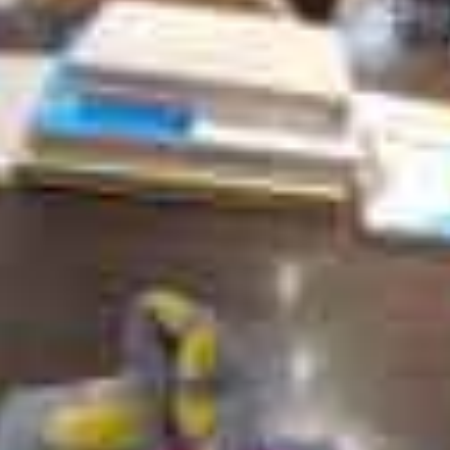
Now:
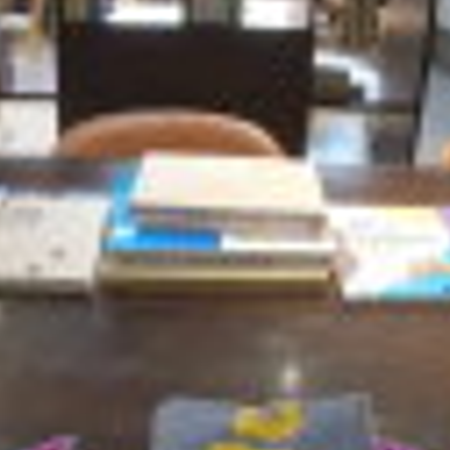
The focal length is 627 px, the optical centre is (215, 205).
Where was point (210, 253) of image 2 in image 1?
[176, 143]
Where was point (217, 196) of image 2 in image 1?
[197, 62]
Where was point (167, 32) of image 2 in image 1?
out of view
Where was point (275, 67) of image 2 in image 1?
out of view
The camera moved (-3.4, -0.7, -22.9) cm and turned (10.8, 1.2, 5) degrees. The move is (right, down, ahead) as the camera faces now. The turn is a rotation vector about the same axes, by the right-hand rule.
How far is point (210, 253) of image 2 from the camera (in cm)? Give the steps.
Same point in image 1: (176, 143)
Lens distortion: small
Corrected for the turn = (176, 143) rotated by (-10.8, -1.2, -5) degrees = (163, 266)
Shift in x = 163 - 210 = -47 px
Pixels from centre = 163 - 215 = -52 px
Depth = (focal length * move right - pixels from centre * move ahead) / shift = (627 * (-3.4) - (-52) * (-22.9)) / (-47) = (-2131.8 - 1190.8) / (-47) = -3322.6 / (-47) = 70.7 cm
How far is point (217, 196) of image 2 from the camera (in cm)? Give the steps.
Same point in image 1: (197, 62)
Lens distortion: small
Corrected for the turn = (197, 62) rotated by (-10.8, -1.2, -5) degrees = (177, 185)
Shift in x = 177 - 217 = -40 px
Pixels from centre = 177 - 215 = -38 px
Depth = (focal length * move right - pixels from centre * move ahead) / shift = (627 * (-3.4) - (-38) * (-22.9)) / (-40) = (-2131.8 - 870.2) / (-40) = -3002 / (-40) = 75.0 cm
